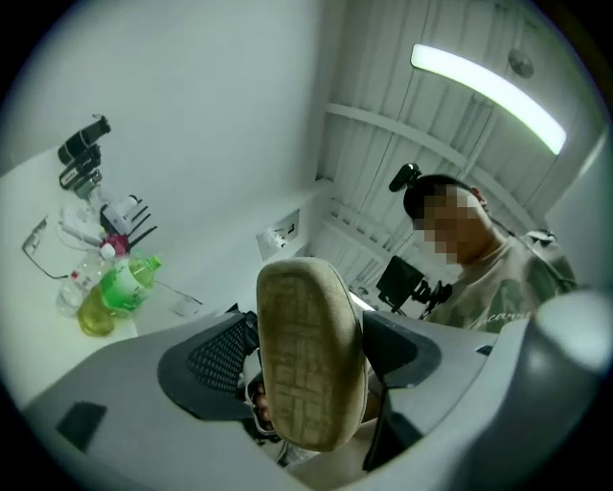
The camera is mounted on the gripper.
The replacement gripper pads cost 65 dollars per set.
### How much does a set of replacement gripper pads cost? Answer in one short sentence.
A set of replacement gripper pads costs 65 dollars.

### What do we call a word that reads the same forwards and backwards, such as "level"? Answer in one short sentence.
It is called a palindrome.

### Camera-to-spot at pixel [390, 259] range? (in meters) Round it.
1.9 m.

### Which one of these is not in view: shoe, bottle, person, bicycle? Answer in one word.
Bicycle

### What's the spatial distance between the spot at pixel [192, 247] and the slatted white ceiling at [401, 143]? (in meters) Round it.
2.1 m.

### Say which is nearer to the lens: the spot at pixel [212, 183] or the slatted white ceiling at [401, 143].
The spot at pixel [212, 183].

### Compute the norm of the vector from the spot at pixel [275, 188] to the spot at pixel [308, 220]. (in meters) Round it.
0.7 m.

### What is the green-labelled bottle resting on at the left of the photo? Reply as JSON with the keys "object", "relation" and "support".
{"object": "green-labelled bottle", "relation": "on", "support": "white table"}

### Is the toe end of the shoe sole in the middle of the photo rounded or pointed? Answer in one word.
Rounded

